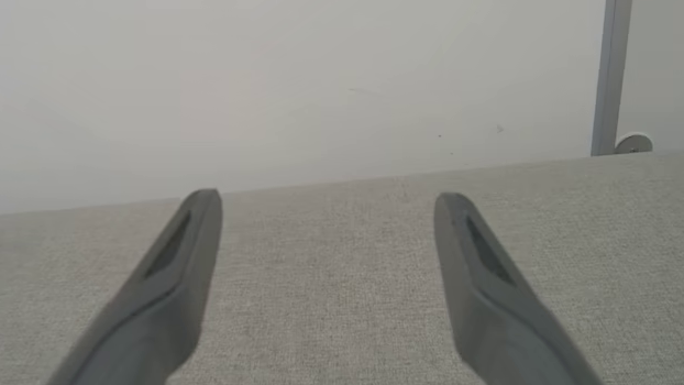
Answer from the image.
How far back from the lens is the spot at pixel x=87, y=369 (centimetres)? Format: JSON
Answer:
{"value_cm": 7.5}
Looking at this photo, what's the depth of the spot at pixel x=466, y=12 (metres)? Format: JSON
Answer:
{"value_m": 0.518}
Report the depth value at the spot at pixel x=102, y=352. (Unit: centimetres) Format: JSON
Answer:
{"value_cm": 7.7}
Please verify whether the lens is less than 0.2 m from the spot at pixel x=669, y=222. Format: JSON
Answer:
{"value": false}
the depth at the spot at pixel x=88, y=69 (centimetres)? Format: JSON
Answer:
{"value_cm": 53.8}
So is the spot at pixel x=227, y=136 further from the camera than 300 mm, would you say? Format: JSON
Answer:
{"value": true}
